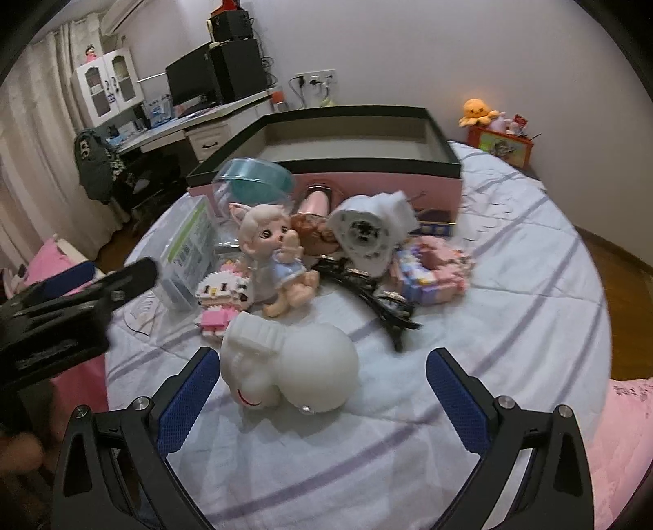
Out of the point at x=311, y=64 and the point at x=320, y=473, closest to the camera is the point at x=320, y=473.
Weighing the point at x=340, y=100 against the point at x=219, y=234 for camera distance, the nearer is the point at x=219, y=234.
The direct distance between the point at x=320, y=473 and the point at x=219, y=234 works out to 226 mm.
The z-distance from the camera to the point at x=511, y=370 is 114 mm.
In camera coordinates, the point at x=403, y=244 has a depth of 172 mm.
